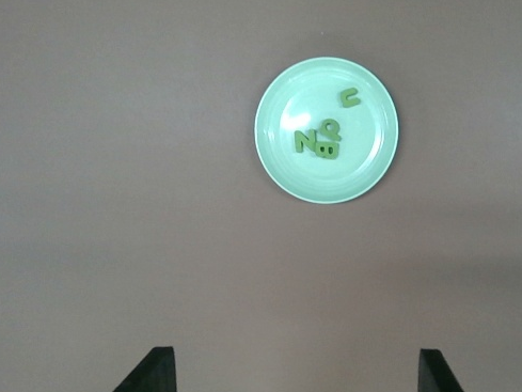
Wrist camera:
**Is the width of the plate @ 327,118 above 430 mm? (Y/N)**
N

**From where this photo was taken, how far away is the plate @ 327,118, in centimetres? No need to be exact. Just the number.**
59

